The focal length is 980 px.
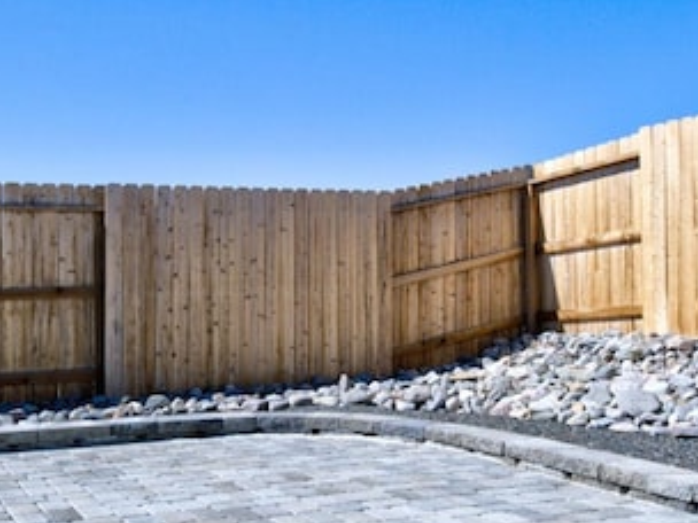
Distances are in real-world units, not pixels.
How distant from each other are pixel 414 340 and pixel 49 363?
3.73m

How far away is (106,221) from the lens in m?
8.69

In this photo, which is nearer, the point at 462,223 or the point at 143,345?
the point at 143,345

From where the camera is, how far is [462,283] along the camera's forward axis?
10573 mm

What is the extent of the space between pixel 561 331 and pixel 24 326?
18.3ft

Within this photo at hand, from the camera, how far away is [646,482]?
5.03 m

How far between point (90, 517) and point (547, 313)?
715 cm

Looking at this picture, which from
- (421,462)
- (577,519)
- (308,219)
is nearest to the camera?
(577,519)

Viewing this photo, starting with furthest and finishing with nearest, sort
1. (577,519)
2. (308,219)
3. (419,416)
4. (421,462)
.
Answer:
1. (308,219)
2. (419,416)
3. (421,462)
4. (577,519)

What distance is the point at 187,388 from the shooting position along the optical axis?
351 inches

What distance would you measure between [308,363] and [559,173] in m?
3.39

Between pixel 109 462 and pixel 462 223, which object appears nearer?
pixel 109 462

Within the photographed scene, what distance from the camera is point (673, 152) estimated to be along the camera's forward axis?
9333mm

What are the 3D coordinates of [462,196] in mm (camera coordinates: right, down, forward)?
(1196, -689, 10605)

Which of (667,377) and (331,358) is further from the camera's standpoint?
(331,358)

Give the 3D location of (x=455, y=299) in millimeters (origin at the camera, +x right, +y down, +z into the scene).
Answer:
(1122, 409, 10521)

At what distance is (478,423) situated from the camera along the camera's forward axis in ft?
25.1

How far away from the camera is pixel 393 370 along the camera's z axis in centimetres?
999

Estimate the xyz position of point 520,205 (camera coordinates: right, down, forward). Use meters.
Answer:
(1.88, -0.61, 11.07)

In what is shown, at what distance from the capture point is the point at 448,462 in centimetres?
623

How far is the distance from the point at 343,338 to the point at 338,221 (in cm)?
116

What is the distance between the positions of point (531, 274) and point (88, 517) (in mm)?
7227

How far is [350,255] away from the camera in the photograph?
385 inches
